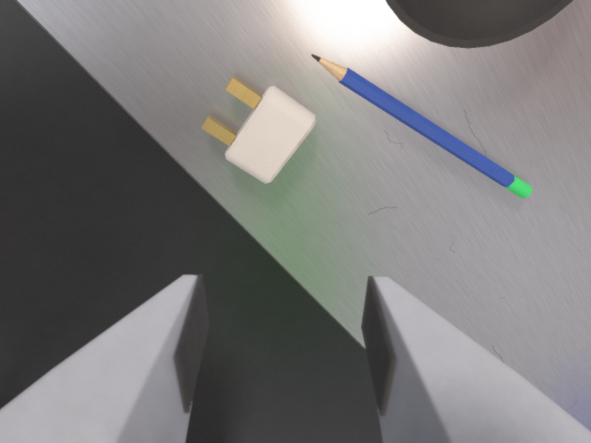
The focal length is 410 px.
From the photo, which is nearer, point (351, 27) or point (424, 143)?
point (351, 27)

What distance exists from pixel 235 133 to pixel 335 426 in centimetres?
183.1

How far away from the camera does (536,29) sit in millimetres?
174

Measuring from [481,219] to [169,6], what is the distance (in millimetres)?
187

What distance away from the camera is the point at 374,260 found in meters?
0.242

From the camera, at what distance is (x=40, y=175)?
1.093 meters

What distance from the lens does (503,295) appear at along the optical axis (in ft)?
0.843

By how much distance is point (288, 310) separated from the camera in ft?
4.500

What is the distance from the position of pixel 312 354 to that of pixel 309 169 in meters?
1.389

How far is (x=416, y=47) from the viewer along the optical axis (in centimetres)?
17.7

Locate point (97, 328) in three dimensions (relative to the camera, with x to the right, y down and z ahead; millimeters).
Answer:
(-711, 383, 1429)

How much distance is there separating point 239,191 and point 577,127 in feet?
0.549

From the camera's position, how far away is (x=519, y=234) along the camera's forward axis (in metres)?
0.231

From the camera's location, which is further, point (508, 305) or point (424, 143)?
point (508, 305)

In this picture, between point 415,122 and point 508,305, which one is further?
point 508,305

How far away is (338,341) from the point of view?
57.22 inches

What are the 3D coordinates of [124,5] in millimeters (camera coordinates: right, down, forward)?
(-72, -91, 168)
